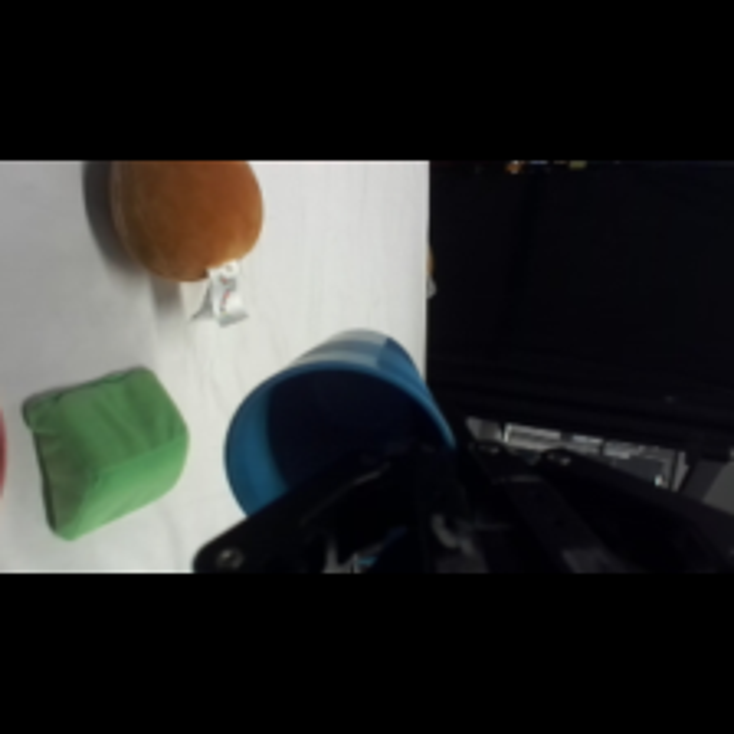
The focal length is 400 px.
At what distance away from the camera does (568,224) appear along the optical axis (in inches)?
42.57

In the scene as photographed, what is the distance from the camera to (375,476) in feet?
0.36

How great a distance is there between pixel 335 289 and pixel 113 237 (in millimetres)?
275

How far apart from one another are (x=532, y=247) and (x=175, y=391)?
108.1 centimetres

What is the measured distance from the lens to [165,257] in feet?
0.79

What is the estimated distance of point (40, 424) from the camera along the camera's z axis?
230 millimetres

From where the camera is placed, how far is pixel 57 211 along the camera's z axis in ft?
0.78

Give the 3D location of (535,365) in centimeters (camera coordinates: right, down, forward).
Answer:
(48.4, -1.9, 114.7)

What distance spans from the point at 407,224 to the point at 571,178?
657mm

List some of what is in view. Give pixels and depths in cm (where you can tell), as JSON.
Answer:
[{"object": "brown-orange toy", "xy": [181, 217], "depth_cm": 23.6}, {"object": "cup", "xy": [335, 430]}]

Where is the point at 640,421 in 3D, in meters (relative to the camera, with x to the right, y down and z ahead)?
(0.716, 0.130, 1.043)

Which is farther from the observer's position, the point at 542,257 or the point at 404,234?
the point at 542,257

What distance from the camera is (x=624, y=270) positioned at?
41.00 inches

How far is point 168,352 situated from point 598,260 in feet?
3.65

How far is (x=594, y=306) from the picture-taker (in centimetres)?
107.7

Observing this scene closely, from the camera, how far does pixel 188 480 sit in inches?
13.39

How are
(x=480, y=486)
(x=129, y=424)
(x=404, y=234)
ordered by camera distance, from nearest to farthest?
(x=480, y=486) < (x=129, y=424) < (x=404, y=234)

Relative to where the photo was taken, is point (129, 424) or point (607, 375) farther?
point (607, 375)
